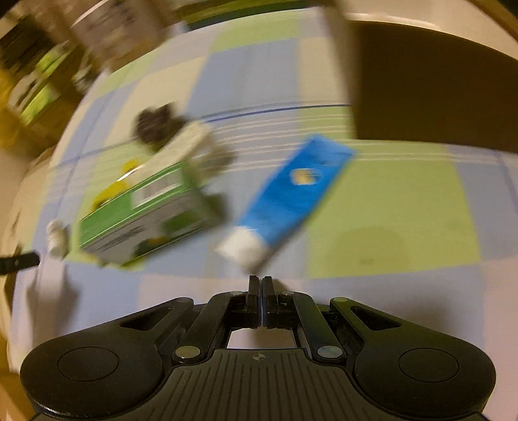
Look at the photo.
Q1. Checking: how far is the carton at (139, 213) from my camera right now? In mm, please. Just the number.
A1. 158

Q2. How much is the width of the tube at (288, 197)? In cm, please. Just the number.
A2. 4.1

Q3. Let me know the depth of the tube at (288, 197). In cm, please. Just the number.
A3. 18.1

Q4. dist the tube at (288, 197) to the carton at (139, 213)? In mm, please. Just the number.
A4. 110

